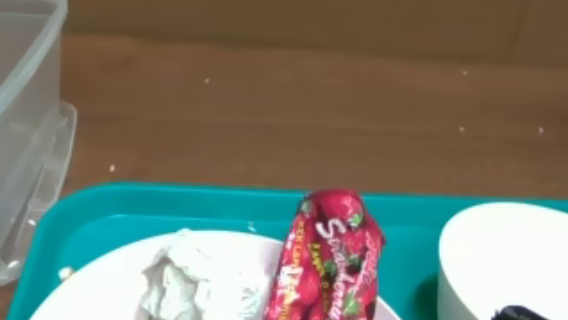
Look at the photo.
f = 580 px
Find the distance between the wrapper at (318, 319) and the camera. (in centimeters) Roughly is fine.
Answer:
approx. 26cm
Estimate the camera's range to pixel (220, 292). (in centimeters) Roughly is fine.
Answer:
approx. 27cm
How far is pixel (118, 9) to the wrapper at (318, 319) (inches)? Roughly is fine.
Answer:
approx. 17in
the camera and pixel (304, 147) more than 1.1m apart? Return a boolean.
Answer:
false
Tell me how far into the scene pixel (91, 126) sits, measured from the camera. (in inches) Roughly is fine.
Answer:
approx. 17in
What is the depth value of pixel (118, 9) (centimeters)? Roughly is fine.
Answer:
approx. 58cm
